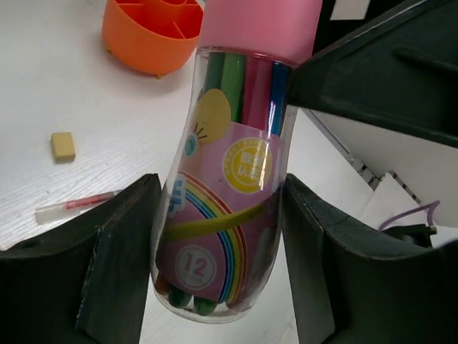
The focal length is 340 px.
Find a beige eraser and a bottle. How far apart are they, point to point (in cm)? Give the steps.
Beige eraser: pixel (62, 140), depth ≈ 39.7 cm
Bottle: pixel (216, 230), depth ≈ 10.9 cm
Gap across the image ≈ 20.0 cm
Depth gap = 39.7 - 10.9 = 28.8 cm
Total distance = sqrt(gap across the image^2 + depth gap^2) = sqrt(20.0^2 + 28.8^2) = 35.1 cm
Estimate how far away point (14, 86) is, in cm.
41.6
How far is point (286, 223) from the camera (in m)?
0.127
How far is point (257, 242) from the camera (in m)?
0.114
